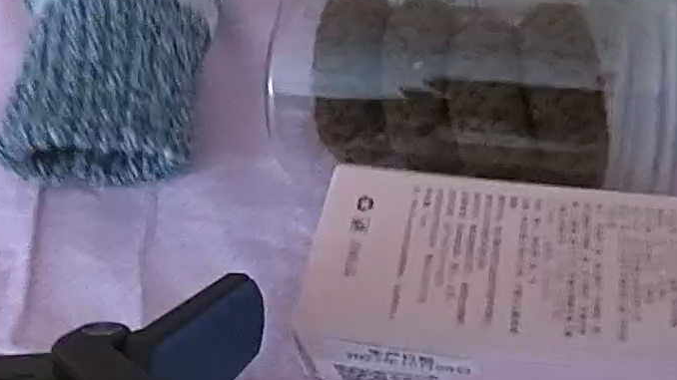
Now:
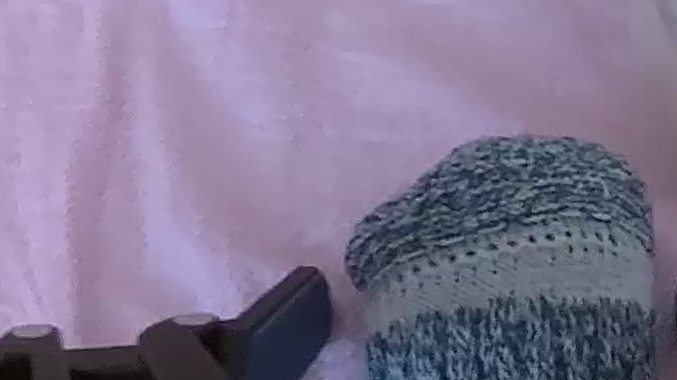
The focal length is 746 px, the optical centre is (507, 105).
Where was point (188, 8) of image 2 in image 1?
out of view
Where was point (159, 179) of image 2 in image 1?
out of view
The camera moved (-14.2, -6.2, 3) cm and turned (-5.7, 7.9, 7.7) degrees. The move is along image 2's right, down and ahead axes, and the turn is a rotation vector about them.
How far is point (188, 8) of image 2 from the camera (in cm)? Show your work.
Same point in image 1: out of view, so can't triangulate
Depth by eye ≈ 19.9 cm
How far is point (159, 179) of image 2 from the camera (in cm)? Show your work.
Same point in image 1: out of view, so can't triangulate
Depth by eye ≈ 16.8 cm
